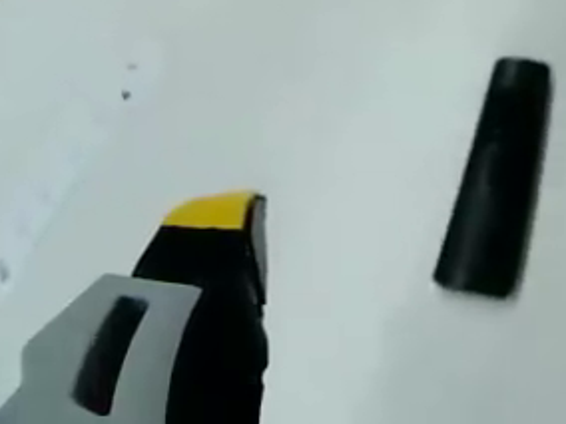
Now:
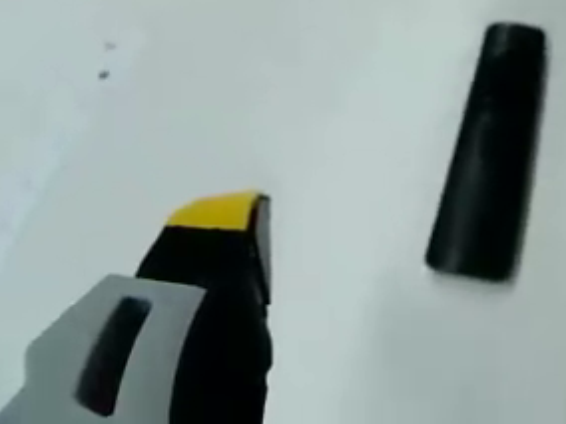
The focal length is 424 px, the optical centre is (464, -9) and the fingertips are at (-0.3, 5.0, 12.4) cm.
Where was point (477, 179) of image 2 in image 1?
[485, 204]
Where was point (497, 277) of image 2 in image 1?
[501, 294]
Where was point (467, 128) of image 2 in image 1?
[476, 155]
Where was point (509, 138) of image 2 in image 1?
[515, 165]
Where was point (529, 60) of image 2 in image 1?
[536, 91]
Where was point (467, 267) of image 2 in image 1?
[473, 285]
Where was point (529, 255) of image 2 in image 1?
[531, 274]
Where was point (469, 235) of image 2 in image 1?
[476, 255]
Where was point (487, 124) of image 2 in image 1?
[494, 153]
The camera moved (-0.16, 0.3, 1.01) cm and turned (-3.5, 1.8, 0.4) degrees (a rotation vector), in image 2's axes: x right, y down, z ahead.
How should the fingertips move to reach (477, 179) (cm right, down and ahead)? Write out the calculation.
Match in image 1: (485, 204)
Lens distortion: too large to triangulate
Depth by eye ≈ 17.7 cm
Right of the camera ≈ 0.6 cm
Down from the camera ≈ 8.5 cm
From the fingertips = (right, down, depth) − fingertips = (0.6, 8.5, 17.7) − (-0.3, 5.0, 12.4) = (0.9, 3.5, 5.3) cm
Between the fingers? no
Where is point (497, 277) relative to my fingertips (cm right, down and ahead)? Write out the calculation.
Match in image 1: (501, 294)
Lens distortion: too large to triangulate
Depth by eye ≈ 14.3 cm
Right of the camera ≈ 1.3 cm
Down from the camera ≈ 11.6 cm
From the fingertips = (right, down, depth) − fingertips = (1.3, 11.6, 14.3) − (-0.3, 5.0, 12.4) = (1.6, 6.6, 1.9) cm
Between the fingers? no
